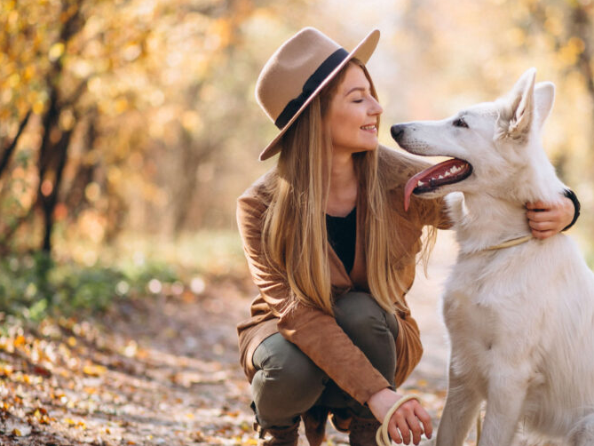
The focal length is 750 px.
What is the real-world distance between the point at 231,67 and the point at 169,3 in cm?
631

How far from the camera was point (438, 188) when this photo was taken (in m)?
3.17

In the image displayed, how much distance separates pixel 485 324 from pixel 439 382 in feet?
11.0

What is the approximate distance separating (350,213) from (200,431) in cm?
174

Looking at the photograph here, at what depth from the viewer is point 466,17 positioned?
1617cm

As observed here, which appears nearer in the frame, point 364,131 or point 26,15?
point 364,131

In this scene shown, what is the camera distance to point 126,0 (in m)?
8.32

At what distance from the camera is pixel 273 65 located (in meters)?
3.26

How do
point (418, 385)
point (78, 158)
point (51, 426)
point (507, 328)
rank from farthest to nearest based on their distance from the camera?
point (78, 158) > point (418, 385) > point (51, 426) > point (507, 328)

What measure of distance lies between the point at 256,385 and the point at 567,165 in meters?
13.2

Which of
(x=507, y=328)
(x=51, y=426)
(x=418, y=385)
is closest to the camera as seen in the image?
(x=507, y=328)

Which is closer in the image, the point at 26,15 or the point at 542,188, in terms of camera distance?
the point at 542,188

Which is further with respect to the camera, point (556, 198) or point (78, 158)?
point (78, 158)

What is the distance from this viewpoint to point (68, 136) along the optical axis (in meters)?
8.80

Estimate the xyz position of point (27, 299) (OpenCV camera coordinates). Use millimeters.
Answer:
(-2190, 628, 6336)

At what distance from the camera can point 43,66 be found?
7.12m

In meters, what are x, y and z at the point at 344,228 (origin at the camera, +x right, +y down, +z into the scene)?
(0.22, 0.03, 3.43)

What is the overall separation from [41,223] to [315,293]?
725 cm

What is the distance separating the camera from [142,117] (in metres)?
11.2

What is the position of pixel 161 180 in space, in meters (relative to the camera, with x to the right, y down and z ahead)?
(-2.84, -0.88, 16.17)

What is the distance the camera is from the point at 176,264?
1067cm

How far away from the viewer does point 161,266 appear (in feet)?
31.9

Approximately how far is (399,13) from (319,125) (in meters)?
23.3
